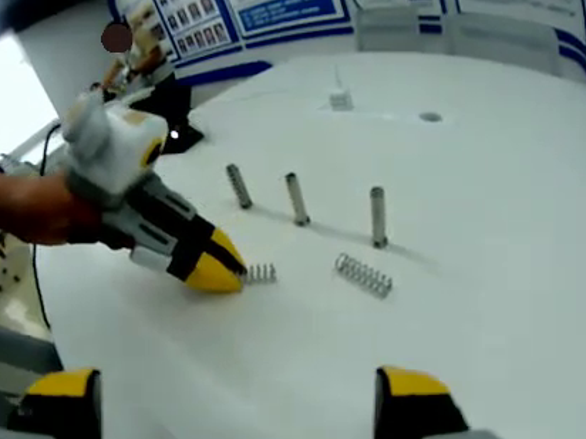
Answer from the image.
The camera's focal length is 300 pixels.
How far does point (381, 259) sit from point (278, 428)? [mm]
about 161 millimeters
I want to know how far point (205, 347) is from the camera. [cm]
about 21.9 centimeters
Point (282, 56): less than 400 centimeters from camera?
yep
